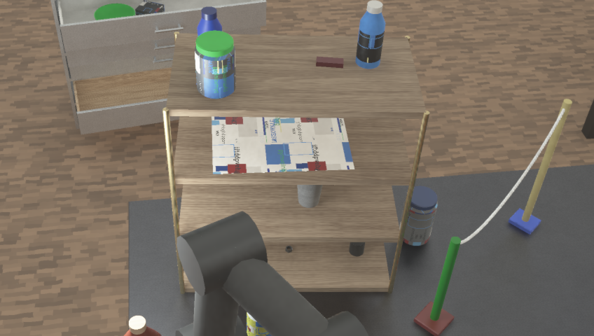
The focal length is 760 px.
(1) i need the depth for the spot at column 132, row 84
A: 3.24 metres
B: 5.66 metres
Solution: A: 3.24 metres
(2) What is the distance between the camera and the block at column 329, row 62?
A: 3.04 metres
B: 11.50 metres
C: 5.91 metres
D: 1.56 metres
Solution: D: 1.56 metres
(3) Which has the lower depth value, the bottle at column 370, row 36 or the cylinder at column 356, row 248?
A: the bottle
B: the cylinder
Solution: A: the bottle
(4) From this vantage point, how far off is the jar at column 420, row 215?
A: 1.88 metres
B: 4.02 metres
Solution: A: 1.88 metres
